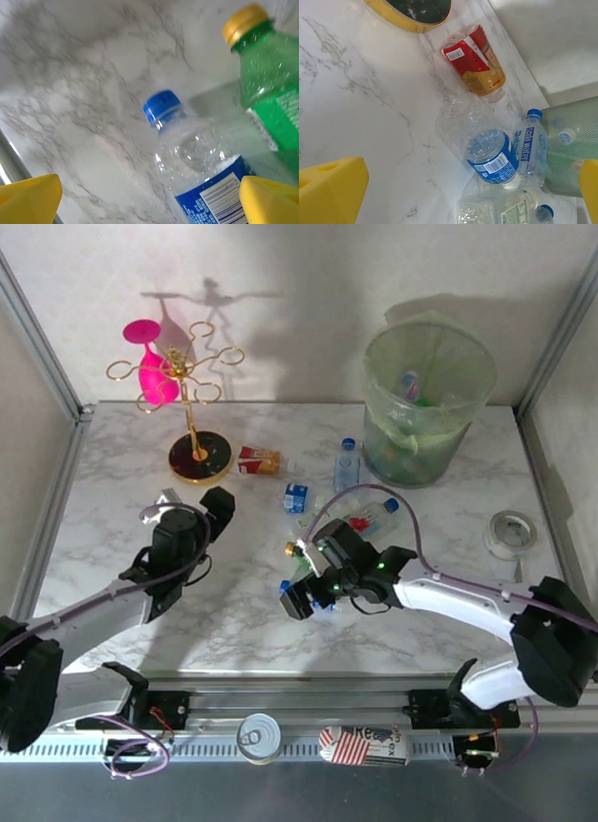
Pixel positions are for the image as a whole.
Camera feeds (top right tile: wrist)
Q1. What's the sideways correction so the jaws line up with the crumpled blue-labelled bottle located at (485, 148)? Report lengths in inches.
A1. right: 0.6

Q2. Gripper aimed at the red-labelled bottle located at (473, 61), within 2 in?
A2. yep

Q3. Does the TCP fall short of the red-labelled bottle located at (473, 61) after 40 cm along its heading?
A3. nope

